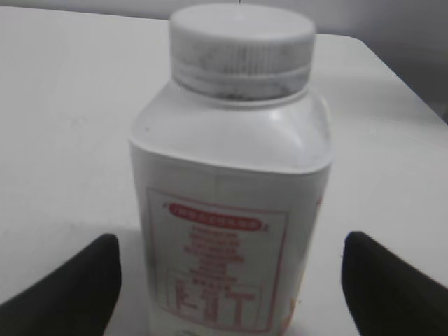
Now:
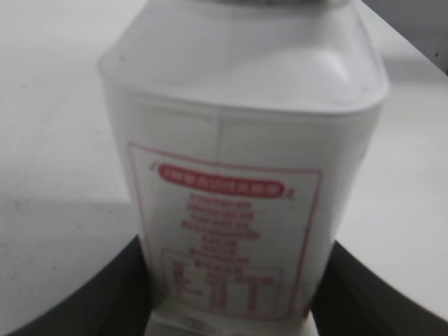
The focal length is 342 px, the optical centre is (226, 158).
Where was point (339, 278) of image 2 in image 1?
on the gripper
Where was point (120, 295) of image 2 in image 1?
on the gripper
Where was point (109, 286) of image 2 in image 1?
on the gripper
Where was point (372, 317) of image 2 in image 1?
on the gripper
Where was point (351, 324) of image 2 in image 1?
on the gripper
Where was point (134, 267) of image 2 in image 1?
on the gripper
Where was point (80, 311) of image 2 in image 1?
on the gripper
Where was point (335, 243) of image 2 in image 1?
on the gripper
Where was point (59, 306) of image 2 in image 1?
on the gripper
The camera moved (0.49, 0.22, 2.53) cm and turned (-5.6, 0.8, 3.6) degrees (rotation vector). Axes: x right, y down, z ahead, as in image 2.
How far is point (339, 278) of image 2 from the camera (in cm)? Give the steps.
In image 1: it moves with the camera, so can't triangulate
Depth by eye: about 9.1 cm
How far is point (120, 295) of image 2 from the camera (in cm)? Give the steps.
In image 1: it moves with the camera, so can't triangulate
Depth by eye: about 8.4 cm
